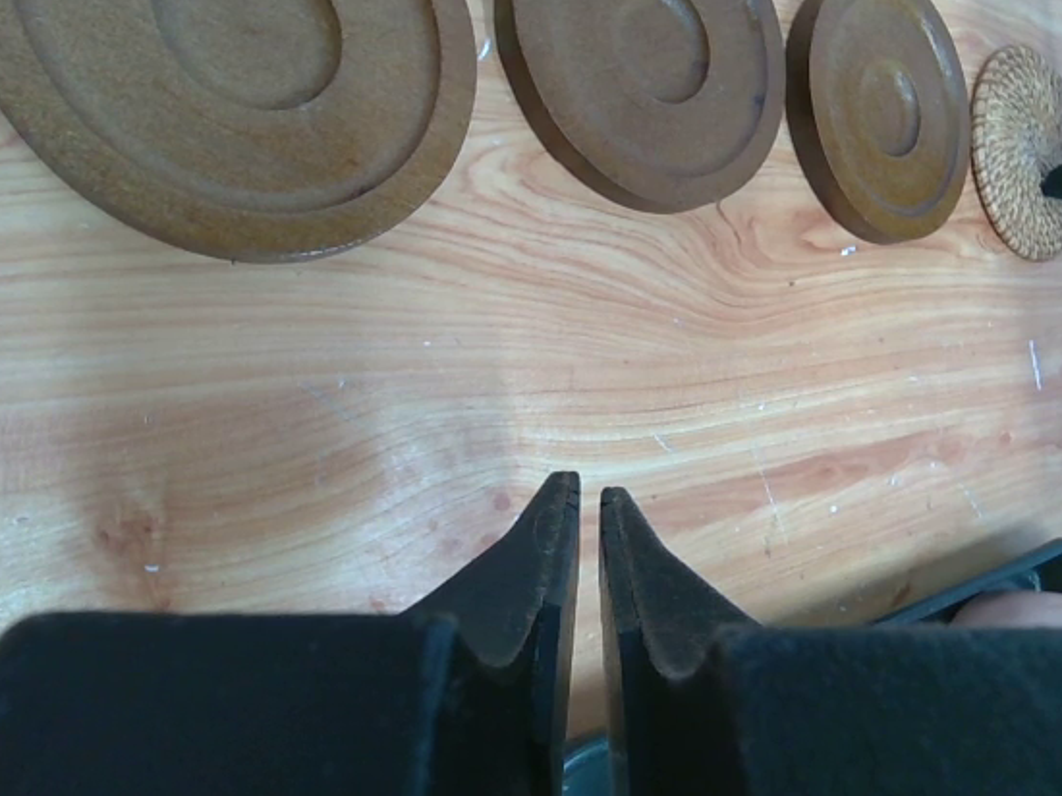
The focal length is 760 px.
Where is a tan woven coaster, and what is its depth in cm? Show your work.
Location: (1026, 128)
Edges: (1026, 47), (1026, 257)
Size in the image = 257 - 47 = 210 px
True size ≈ 10.9 cm
Depth = focal length · true size / size in the image = 760 · 10.9 / 210 = 39.4 cm
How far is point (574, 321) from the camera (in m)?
0.229
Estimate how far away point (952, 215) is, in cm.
34.4
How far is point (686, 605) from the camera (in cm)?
8.5
